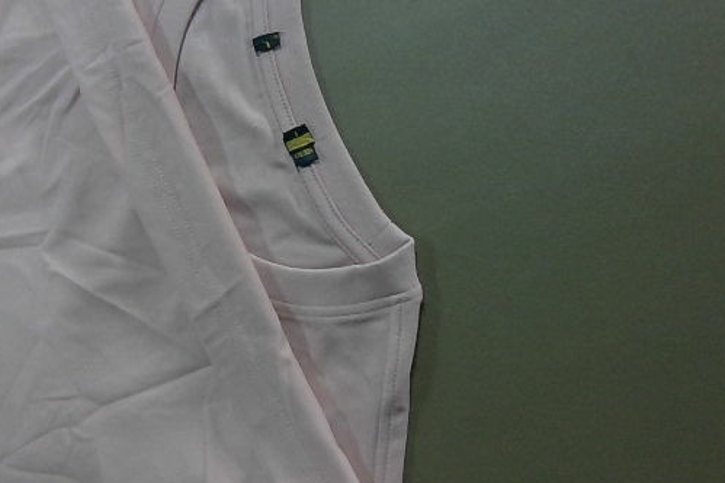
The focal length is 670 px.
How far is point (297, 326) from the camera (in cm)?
29.6
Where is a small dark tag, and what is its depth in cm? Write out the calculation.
Position in the image: (298, 140)
Edge pixels: (292, 128), (310, 163)
Size in pixels = √((310 − 292)² + (163 − 128)²) = 39 px
Real size ≈ 1.8 cm
Depth = focal length × real size / size in pixels = 670 × 1.8 / 39 = 30.9 cm
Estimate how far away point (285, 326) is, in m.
0.298
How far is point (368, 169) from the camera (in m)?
0.291
